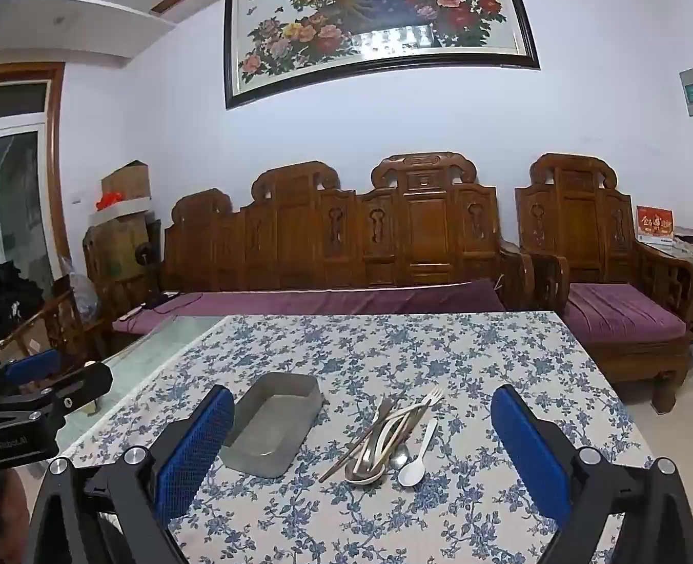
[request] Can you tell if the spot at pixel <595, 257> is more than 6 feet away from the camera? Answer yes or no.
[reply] No.
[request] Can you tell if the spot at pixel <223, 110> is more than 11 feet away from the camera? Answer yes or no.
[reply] No.
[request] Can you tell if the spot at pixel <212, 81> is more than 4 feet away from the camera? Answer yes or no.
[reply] Yes.
